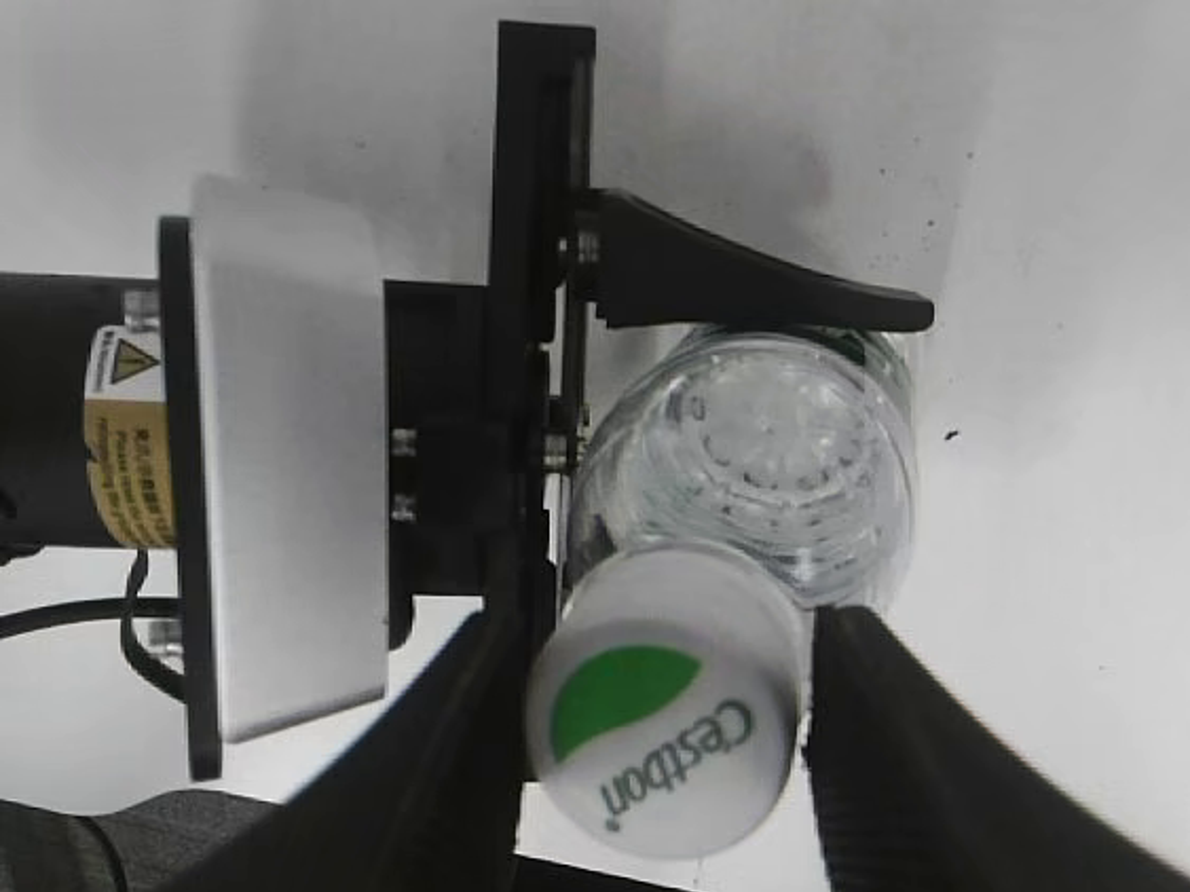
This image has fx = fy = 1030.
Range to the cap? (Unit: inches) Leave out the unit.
4.4
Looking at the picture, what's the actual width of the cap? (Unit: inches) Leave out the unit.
1.2
